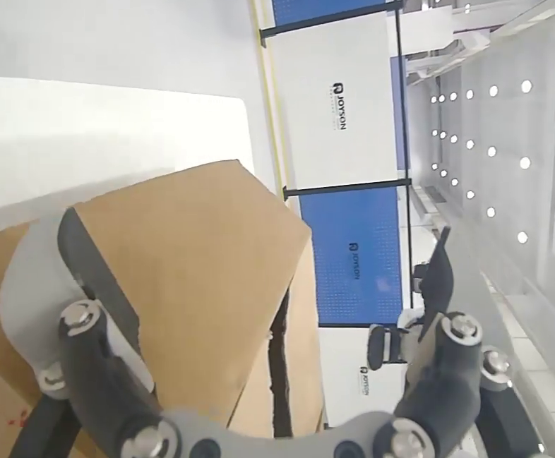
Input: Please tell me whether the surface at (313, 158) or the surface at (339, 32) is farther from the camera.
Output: The surface at (313, 158)
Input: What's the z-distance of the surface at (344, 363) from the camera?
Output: 3.70 metres
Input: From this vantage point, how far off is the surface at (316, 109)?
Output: 2.85 metres
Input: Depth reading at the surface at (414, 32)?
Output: 5.58 metres
